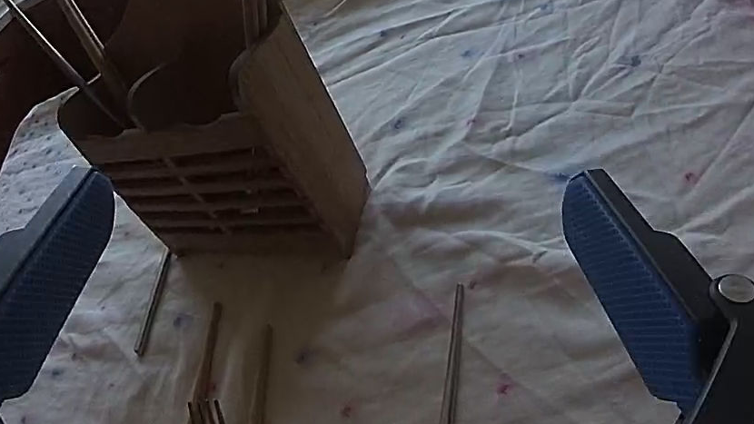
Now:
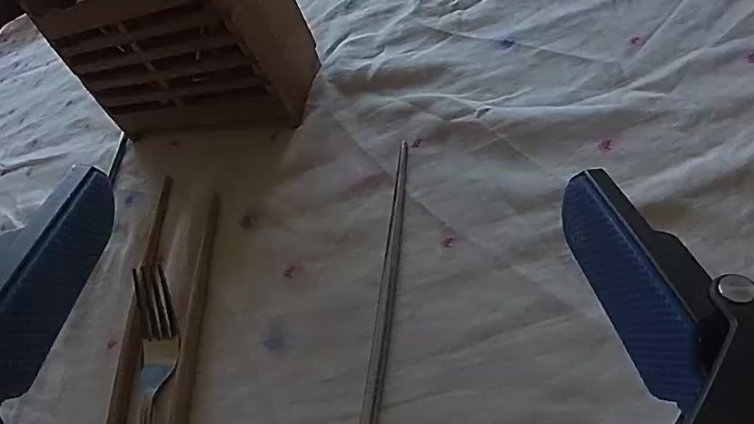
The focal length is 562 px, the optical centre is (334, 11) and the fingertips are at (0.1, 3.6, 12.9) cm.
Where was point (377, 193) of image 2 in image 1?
[433, 336]
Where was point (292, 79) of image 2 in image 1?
[344, 213]
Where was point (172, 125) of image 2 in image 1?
[218, 248]
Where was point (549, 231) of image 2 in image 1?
[601, 380]
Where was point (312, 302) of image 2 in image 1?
out of view
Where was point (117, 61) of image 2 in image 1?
[164, 189]
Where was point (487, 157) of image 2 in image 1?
[542, 302]
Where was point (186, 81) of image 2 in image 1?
[235, 212]
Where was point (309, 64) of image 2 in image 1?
[359, 192]
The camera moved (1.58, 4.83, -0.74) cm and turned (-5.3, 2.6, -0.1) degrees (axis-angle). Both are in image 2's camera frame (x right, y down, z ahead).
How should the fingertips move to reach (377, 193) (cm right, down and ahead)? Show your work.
In image 1: (433, 336)
Lens distortion: too large to triangulate
Depth: about 26.0 cm
Right of the camera: about 2.1 cm
Down from the camera: about 8.7 cm
Offset = (right, down, depth) - fingertips = (2.1, 8.7, 26.0) - (0.1, 3.6, 12.9) = (2.0, 5.1, 13.1) cm
Would the fingertips close on that exact spot? no
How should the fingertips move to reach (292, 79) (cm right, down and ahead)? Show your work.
In image 1: (344, 213)
Lens distortion: too large to triangulate
Depth: about 32.9 cm
Right of the camera = (x - centre x) * depth / focal length = (292 - 334) * 32.9 / 562 = -2.5 cm
Down from the camera = (y - centre y) * depth / focal length = (79 - 11) * 32.9 / 562 = 4.0 cm
Offset = (right, down, depth) - fingertips = (-2.5, 4.0, 32.9) - (0.1, 3.6, 12.9) = (-2.6, 0.4, 20.0) cm
Would the fingertips close on that exact spot? no
